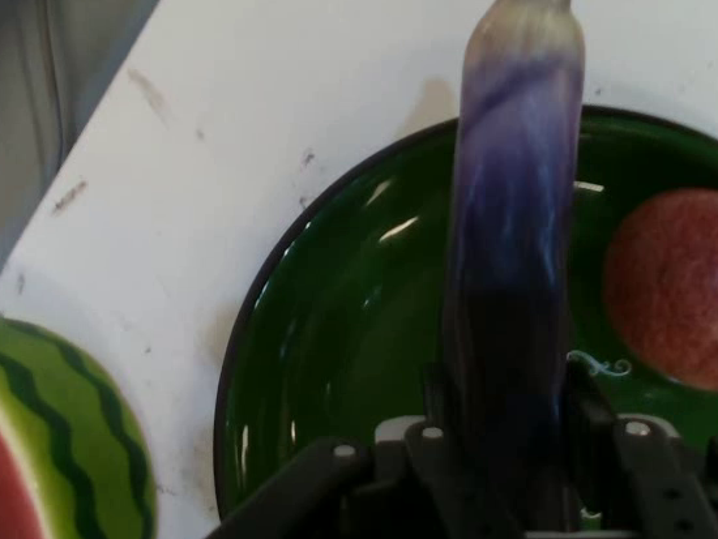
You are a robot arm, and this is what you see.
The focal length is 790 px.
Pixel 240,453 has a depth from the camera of 0.28 meters.
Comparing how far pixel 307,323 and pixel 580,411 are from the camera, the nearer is pixel 580,411.
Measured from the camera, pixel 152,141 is 0.32 meters away.
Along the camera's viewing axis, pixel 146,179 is 0.32 meters out.
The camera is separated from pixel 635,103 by 0.30 meters.
